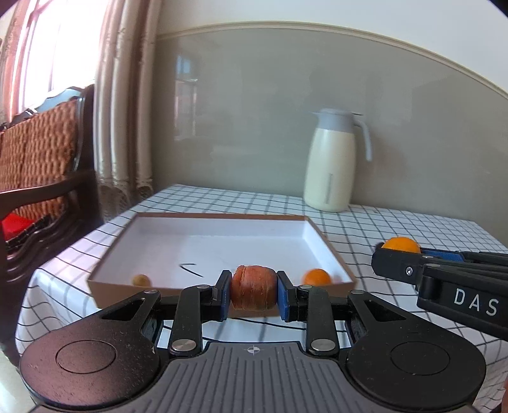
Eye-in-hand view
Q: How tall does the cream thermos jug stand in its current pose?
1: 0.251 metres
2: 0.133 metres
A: 1
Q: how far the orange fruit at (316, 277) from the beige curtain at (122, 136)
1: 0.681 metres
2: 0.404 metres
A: 1
